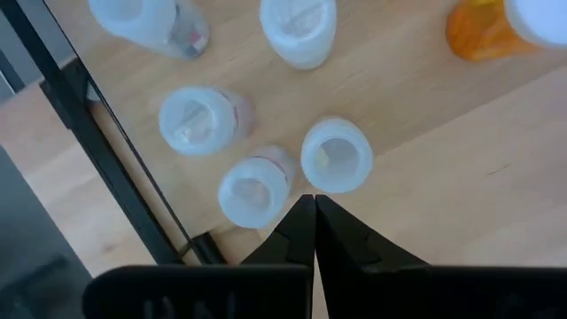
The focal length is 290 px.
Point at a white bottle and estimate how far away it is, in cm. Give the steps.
Pixel: (298, 21)
Opposite edges: (265, 34), (334, 34)
Apparent size = 334 - 265 = 69 px
Physical size ≈ 3.1 cm
Distance from the camera = focal length * physical size / apparent size = 290 * 3.1 / 69 = 13.0 cm
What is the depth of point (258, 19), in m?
0.175
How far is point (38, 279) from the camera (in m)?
1.522
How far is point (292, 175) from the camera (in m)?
0.183
